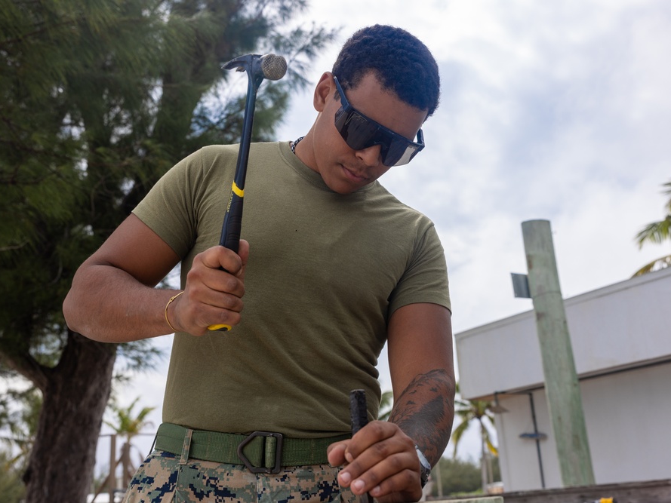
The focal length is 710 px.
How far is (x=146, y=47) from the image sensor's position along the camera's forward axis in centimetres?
576

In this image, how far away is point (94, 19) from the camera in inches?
194

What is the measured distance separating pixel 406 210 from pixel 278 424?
72 cm

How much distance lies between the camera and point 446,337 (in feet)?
5.86

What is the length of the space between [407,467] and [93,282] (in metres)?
0.80

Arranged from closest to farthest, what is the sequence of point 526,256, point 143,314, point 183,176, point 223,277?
point 223,277, point 143,314, point 183,176, point 526,256

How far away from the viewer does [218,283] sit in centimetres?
118

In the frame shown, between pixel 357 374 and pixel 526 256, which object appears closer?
pixel 357 374

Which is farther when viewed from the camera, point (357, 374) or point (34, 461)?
point (34, 461)

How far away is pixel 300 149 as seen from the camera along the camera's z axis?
6.19 feet

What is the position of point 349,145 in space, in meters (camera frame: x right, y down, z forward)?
(0.04, -0.26, 1.74)

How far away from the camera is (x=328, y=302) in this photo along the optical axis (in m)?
1.64

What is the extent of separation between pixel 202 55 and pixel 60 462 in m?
4.87

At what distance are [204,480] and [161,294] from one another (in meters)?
0.41

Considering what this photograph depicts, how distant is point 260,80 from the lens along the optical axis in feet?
4.64

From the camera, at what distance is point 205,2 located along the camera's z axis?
868 cm

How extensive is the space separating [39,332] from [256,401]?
683 cm

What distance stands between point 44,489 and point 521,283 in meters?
5.43

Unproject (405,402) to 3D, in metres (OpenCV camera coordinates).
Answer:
(0.16, 0.35, 1.63)

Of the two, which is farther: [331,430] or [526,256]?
[526,256]

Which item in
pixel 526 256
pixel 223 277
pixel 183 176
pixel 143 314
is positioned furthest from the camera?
pixel 526 256

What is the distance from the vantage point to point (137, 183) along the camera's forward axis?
7009 mm

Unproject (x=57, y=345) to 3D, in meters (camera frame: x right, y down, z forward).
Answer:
(-3.19, 1.08, 8.11)
